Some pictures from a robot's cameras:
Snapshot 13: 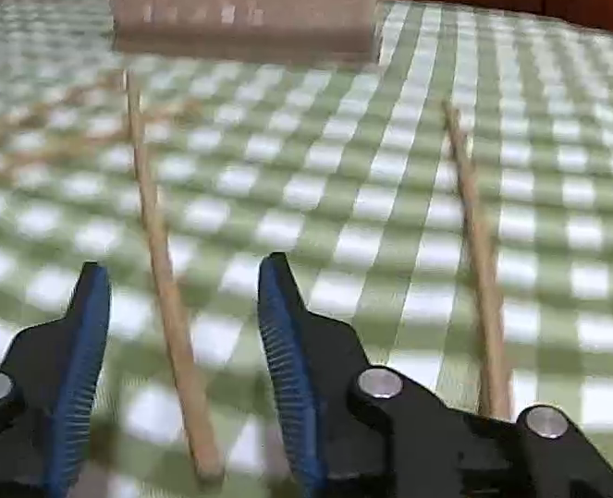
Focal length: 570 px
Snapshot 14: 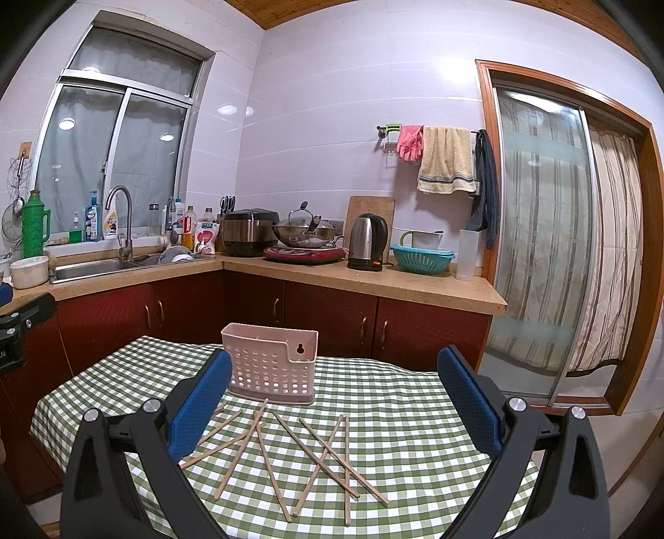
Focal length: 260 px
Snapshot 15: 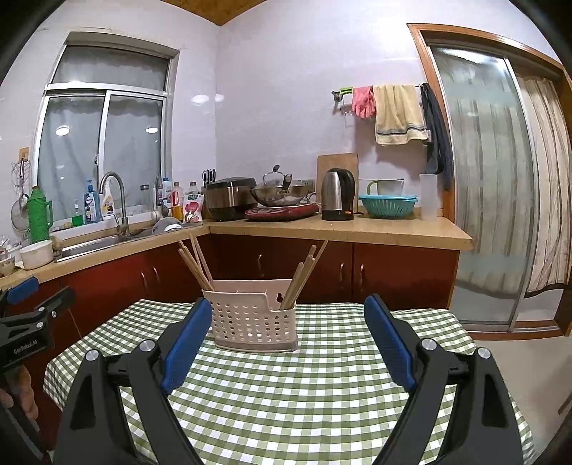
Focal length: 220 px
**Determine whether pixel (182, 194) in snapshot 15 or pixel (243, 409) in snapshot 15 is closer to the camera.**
pixel (243, 409) in snapshot 15

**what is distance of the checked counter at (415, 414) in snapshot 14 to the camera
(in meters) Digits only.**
0.455

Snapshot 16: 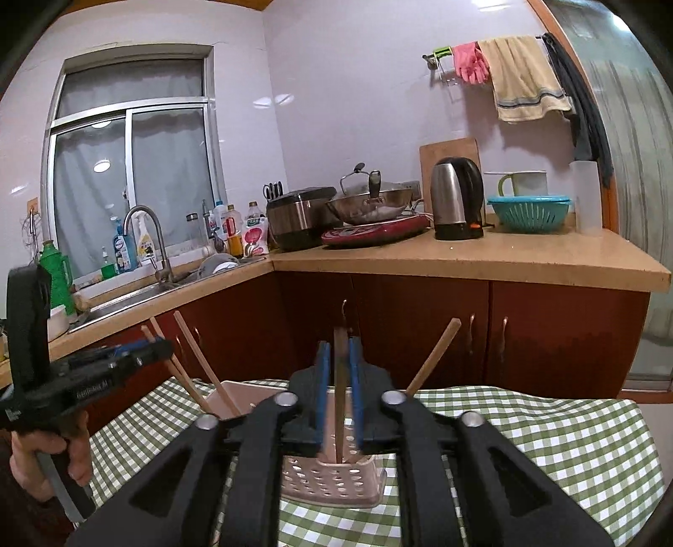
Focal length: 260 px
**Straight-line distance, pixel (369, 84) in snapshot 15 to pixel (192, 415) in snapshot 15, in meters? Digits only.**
1.581

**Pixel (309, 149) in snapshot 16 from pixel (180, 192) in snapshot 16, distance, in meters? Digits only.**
0.828

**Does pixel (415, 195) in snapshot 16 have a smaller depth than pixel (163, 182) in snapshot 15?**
Yes.

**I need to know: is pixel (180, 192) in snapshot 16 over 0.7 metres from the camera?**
Yes.

